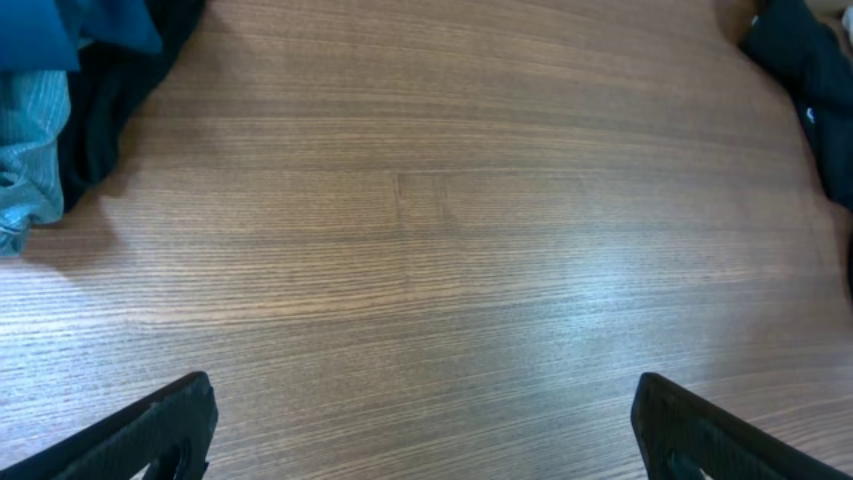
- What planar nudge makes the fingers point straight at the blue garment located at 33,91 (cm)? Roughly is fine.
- Left 18 centimeters and up 5 centimeters.
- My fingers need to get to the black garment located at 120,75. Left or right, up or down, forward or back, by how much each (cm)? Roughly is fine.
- Left 17 centimeters, up 5 centimeters and forward 19 centimeters.
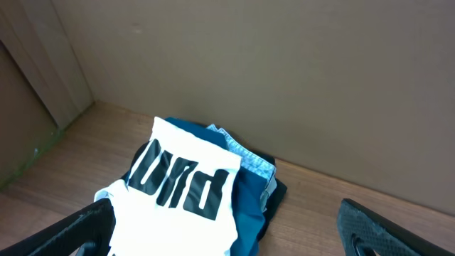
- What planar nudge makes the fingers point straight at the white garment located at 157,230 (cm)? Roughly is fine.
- Left 10 centimeters and down 19 centimeters.
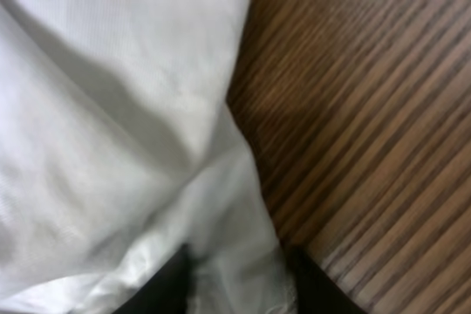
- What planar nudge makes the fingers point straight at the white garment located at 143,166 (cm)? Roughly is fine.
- Left 3 centimeters and up 4 centimeters.
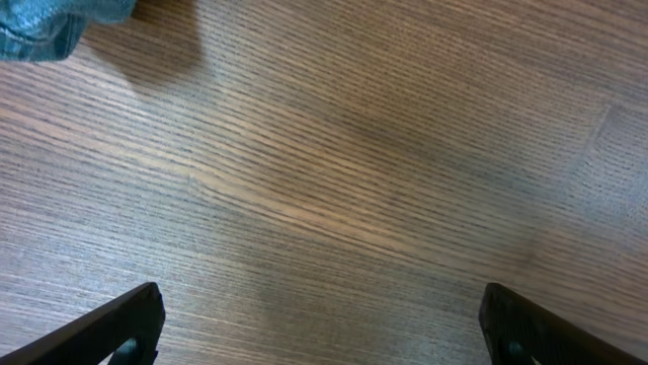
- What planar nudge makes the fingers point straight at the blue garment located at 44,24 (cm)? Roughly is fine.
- Left 7 centimeters and up 7 centimeters.
